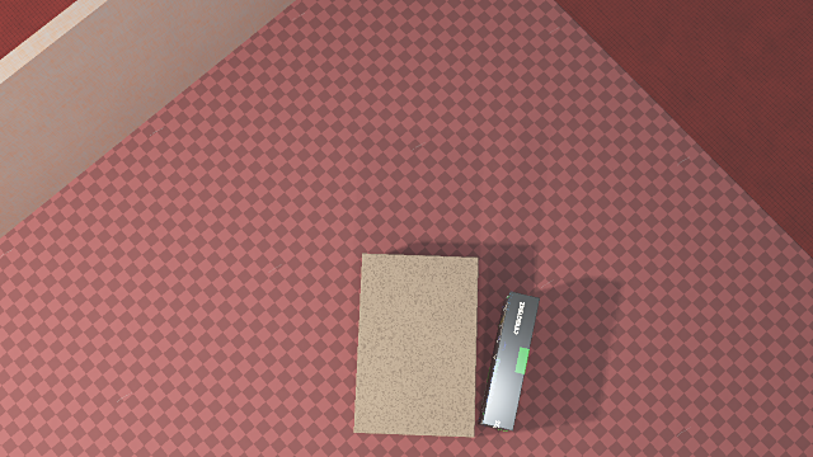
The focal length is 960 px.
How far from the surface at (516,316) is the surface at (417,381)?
about 0.13 meters

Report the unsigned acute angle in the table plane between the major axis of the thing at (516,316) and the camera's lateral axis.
about 77°

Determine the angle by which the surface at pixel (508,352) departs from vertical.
about 90°

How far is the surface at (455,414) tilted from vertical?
about 90°

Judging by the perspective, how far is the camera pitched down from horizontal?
about 78°

